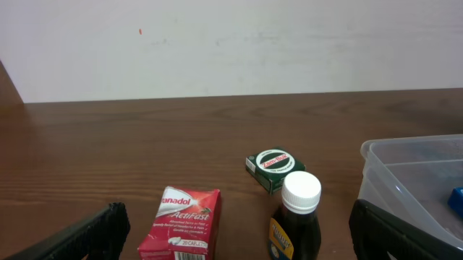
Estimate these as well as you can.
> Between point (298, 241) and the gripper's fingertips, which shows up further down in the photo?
Point (298, 241)
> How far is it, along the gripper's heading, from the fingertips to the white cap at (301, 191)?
7.2 centimetres
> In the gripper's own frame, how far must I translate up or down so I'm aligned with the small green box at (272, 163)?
Down 12.2 centimetres
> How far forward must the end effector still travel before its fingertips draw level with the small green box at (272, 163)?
21.6 centimetres
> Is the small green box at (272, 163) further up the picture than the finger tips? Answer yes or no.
Yes
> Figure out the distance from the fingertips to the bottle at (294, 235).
12.8 centimetres
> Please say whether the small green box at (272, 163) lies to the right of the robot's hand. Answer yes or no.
Yes
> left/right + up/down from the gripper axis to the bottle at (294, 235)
Right 5.3 centimetres; down 9.5 centimetres
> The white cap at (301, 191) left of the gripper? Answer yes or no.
No
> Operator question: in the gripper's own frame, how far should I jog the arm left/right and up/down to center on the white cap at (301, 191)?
Right 5.3 centimetres; down 5.0 centimetres
